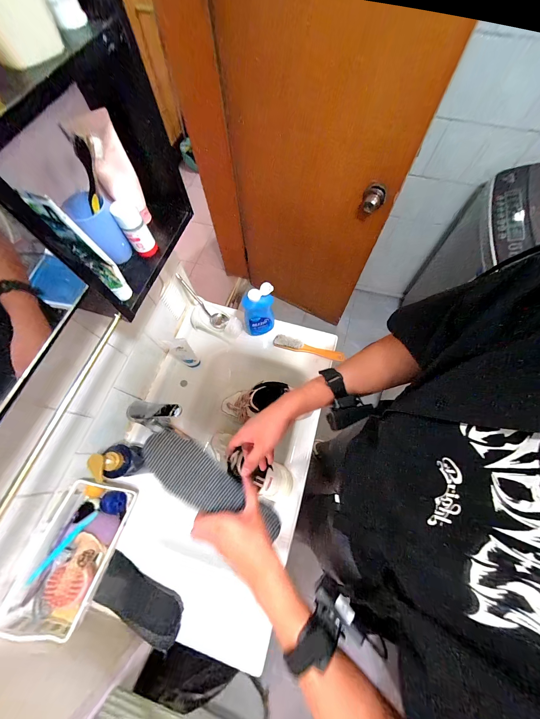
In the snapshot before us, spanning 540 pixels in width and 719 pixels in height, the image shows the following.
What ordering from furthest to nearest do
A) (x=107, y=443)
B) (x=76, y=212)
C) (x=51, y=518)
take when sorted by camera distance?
(x=107, y=443) > (x=51, y=518) > (x=76, y=212)

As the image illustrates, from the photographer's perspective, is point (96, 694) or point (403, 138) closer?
point (96, 694)

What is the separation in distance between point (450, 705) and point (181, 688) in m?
0.712

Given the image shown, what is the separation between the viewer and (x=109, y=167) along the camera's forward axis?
388mm

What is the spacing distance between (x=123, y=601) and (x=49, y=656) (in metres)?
0.149

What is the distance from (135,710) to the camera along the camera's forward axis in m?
0.399

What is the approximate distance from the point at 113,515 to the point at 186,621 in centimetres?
28.3

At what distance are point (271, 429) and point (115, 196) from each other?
460 mm

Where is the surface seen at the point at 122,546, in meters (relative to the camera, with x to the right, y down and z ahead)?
(-0.349, 0.441, 0.600)

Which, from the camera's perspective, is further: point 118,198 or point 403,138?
point 403,138

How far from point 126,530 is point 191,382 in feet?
1.509

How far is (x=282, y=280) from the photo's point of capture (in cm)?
163.1

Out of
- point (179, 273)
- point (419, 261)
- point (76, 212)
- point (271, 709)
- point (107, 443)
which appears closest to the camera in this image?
point (76, 212)

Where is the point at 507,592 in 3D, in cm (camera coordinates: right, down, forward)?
(16.2, 15.9, 17.3)

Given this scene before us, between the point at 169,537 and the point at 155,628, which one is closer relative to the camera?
the point at 155,628

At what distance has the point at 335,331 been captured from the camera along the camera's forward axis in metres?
1.734

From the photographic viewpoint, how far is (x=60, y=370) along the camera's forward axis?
1.507ft

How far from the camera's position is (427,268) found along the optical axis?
1.473 m

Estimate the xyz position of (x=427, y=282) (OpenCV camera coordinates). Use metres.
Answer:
(0.947, -0.465, 1.525)

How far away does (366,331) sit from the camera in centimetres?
170.7

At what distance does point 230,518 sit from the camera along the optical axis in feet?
1.290

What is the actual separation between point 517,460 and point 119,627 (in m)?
0.762

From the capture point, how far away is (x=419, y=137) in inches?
27.32
